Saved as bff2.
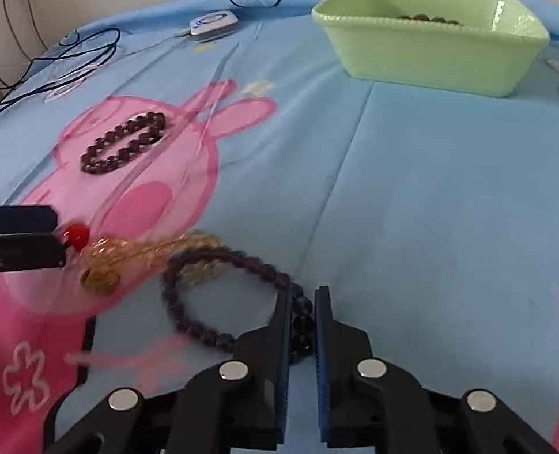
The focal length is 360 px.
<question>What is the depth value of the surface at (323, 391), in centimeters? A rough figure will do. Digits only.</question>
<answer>7</answer>
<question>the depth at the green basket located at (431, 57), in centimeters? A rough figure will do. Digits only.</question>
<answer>20</answer>
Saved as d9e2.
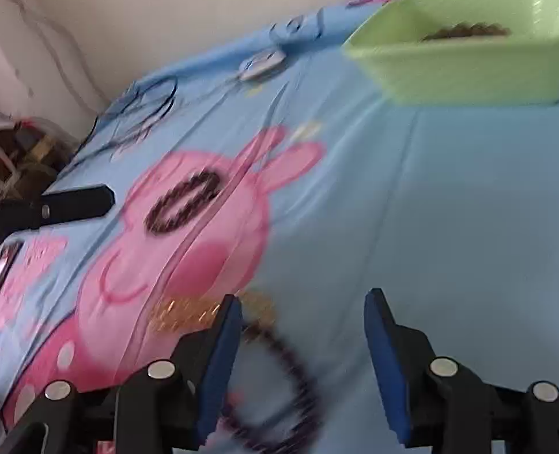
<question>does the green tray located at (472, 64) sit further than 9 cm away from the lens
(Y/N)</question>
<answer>Y</answer>
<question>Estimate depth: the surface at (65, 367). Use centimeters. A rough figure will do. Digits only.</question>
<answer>21</answer>
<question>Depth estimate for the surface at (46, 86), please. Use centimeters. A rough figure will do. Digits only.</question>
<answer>63</answer>
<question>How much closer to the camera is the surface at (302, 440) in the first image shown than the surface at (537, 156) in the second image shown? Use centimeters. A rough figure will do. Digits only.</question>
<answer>5</answer>
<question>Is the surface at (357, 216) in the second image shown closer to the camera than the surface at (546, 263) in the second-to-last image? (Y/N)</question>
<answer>N</answer>
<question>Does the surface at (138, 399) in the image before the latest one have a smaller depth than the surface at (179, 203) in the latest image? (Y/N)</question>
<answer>Y</answer>
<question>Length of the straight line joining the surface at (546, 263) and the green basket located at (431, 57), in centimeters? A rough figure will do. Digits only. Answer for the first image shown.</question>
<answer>15</answer>
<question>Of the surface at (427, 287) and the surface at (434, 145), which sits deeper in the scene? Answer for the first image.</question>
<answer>surface at (434, 145)</answer>
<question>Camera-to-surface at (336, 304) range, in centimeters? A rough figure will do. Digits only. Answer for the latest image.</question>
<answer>16</answer>
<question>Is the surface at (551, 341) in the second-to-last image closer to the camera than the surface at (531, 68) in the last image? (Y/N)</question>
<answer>Y</answer>
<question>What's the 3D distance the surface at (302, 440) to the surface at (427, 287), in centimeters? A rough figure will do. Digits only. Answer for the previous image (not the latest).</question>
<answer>7</answer>
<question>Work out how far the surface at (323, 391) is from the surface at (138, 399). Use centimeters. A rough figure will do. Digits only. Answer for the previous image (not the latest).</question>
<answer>4</answer>
